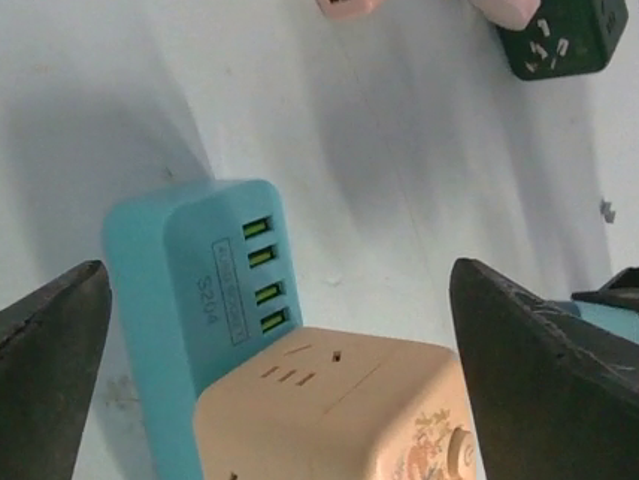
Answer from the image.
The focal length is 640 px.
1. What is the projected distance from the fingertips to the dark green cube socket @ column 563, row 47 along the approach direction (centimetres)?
21.7 centimetres
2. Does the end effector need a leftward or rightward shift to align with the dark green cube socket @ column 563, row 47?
Right
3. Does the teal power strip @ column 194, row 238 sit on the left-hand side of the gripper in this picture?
Yes
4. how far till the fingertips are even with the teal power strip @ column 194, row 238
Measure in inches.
1.0 inches
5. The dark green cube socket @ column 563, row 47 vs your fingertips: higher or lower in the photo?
Higher
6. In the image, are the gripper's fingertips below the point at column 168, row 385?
No
